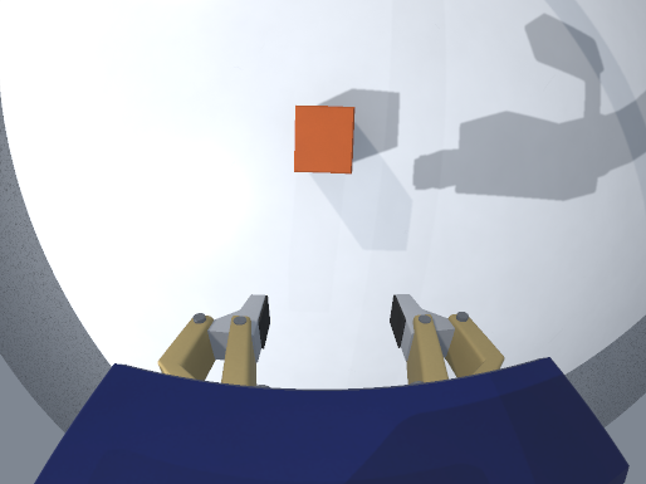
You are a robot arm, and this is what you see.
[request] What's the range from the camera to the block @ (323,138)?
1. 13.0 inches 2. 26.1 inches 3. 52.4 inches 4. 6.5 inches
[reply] 4. 6.5 inches
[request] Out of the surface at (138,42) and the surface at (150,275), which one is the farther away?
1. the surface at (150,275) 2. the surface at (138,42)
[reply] 1. the surface at (150,275)
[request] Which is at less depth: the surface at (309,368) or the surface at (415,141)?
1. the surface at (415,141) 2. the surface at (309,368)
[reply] 1. the surface at (415,141)
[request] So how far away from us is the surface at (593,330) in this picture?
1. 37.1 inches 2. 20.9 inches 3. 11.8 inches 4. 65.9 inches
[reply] 3. 11.8 inches
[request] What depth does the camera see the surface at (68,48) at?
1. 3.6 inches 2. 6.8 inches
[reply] 2. 6.8 inches
